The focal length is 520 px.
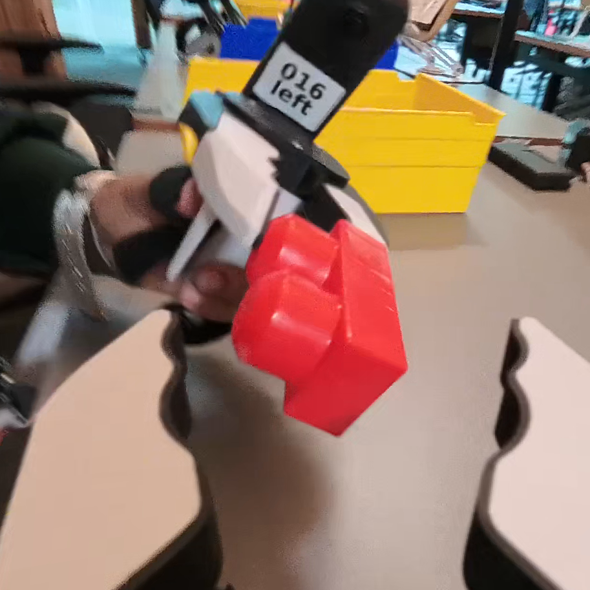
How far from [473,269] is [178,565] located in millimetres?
414

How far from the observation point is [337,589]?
0.646 ft

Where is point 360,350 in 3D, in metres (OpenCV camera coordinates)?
(0.016, 0.014, 0.121)

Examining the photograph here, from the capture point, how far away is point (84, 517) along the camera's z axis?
0.073 metres

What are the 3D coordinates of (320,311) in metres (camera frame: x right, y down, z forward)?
(0.007, 0.004, 0.127)

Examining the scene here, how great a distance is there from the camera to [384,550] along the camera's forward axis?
21.1cm

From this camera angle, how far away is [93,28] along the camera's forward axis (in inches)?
212.87

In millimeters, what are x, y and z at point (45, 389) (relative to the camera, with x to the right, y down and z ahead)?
(-131, 52, 291)

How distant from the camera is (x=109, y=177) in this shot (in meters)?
0.319

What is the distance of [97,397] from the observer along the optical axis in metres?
0.098

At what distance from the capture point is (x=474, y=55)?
4232 millimetres

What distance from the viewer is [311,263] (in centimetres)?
14.6

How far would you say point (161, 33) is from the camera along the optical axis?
151.5 centimetres
